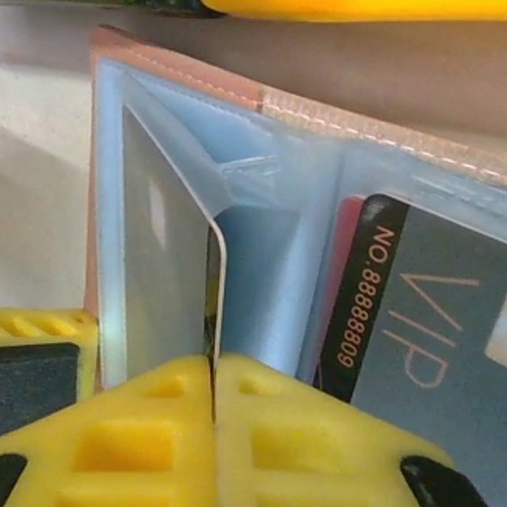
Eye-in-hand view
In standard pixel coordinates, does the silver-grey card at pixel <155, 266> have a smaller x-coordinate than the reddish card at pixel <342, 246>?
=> Yes
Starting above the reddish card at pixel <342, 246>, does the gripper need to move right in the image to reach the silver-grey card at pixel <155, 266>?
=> No
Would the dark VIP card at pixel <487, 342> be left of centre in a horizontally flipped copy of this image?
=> Yes
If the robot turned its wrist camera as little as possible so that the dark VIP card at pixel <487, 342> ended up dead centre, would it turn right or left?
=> Right
